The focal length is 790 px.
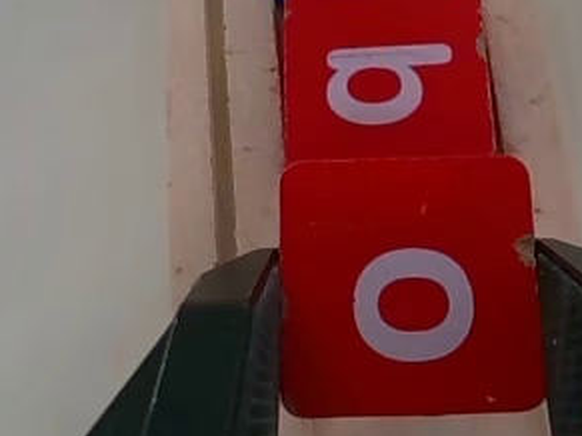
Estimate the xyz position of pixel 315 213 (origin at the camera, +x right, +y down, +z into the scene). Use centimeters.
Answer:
(0.3, -0.1, 9.6)

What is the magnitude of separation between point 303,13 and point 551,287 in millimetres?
53

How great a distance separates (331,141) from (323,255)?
20 millimetres

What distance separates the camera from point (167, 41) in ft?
0.414

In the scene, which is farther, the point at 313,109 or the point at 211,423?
the point at 313,109

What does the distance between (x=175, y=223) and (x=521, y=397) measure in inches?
2.21

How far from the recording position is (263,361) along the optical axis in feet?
0.269

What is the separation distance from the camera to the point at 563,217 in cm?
11.4

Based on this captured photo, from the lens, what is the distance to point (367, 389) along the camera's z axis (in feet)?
0.300

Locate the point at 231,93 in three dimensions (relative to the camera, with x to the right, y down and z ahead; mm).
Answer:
(-9, -19, 122)

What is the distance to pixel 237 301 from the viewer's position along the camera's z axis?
82mm

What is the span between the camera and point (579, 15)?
5.01 inches

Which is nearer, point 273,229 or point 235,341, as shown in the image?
point 235,341

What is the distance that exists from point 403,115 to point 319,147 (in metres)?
0.012

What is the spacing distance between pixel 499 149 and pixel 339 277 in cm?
3.8

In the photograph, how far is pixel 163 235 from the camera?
128 mm

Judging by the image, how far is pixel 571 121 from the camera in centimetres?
12.3

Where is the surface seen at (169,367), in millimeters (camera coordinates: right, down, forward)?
(-11, 13, 73)

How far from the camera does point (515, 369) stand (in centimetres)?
9.1
